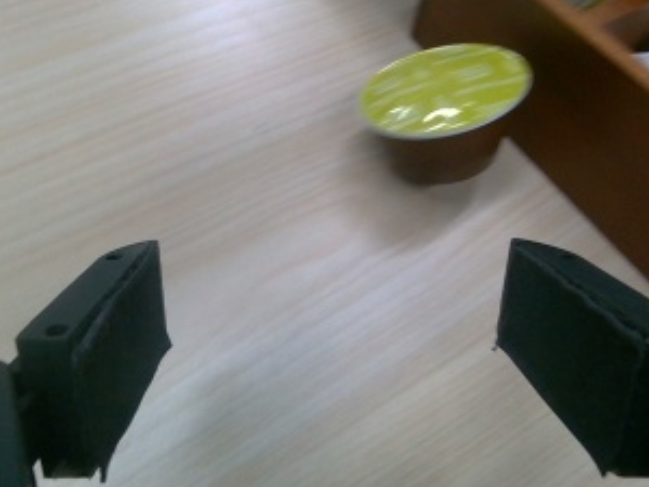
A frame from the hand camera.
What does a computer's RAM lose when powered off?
Its stored data
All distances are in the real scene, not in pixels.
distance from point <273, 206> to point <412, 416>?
8.3 centimeters
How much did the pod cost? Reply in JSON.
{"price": null, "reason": "The photo can't show what it cost."}
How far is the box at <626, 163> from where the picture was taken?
15.5 centimeters
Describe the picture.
A small brown pod with a shiny yellow-green lid sits on a pale wood-grain surface beside a brown wooden box, with two dark gripper fingers in the foreground.
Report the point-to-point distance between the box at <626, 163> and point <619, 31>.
4.4 centimeters
